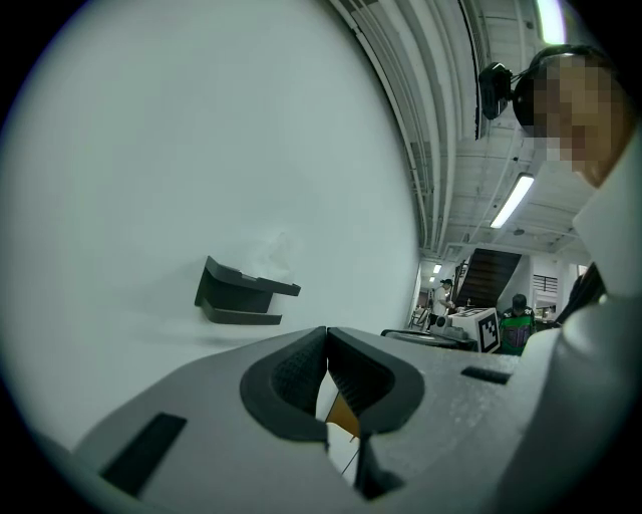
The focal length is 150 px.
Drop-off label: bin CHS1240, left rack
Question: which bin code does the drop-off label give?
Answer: CHS1240

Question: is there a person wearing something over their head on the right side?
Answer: Yes, a person at the upper right has a black headset or strap on their head.

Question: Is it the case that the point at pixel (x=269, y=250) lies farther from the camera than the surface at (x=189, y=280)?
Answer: Yes

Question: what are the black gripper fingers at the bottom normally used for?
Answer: They're used for grasping and holding objects.

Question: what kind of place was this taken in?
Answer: It's an indoor workspace with a white ceiling, exposed pipes and strip lights.

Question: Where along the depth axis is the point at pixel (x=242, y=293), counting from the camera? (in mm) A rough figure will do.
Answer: 298

